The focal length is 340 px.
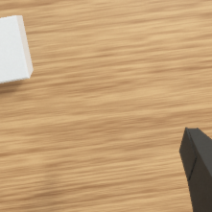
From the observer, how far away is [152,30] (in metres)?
0.258

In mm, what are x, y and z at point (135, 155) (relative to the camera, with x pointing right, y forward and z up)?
(24, 282, -40)

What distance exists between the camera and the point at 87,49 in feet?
0.838

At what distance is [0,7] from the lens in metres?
0.240

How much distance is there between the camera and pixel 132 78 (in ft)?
0.870

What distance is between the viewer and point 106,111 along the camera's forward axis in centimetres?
26.9

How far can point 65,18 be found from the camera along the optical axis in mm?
248

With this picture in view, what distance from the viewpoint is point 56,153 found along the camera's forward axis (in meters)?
0.273

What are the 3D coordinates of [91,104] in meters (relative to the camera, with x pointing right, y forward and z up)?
(-0.011, 0.266, 0.001)

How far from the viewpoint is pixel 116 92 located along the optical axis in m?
0.267

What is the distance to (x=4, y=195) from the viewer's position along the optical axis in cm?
27.7

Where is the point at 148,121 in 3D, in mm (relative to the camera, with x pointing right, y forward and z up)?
(33, 276, -12)
